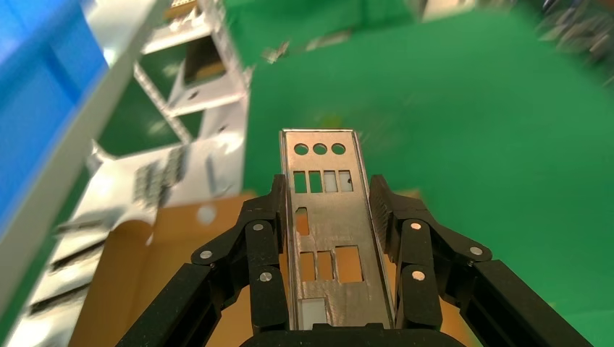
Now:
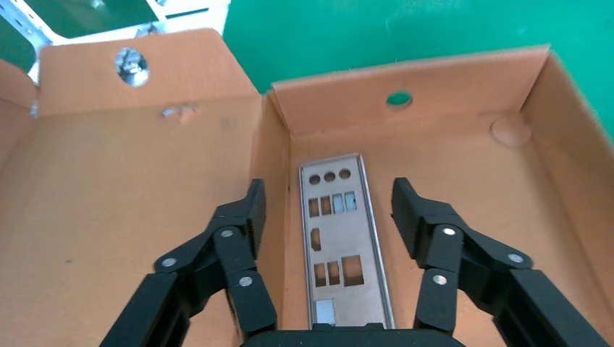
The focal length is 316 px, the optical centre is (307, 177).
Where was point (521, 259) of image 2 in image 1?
on the gripper
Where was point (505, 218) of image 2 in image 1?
hidden
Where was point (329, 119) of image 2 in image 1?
hidden
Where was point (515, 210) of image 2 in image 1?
hidden
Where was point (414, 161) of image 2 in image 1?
hidden
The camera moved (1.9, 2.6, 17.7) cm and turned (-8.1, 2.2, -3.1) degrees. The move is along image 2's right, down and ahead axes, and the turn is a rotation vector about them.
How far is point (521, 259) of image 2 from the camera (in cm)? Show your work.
Same point in image 1: it moves with the camera, so can't triangulate
Estimated depth ~ 9.9 cm
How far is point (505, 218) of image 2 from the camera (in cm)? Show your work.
Same point in image 1: hidden, so can't triangulate
Estimated depth ~ 19.7 cm
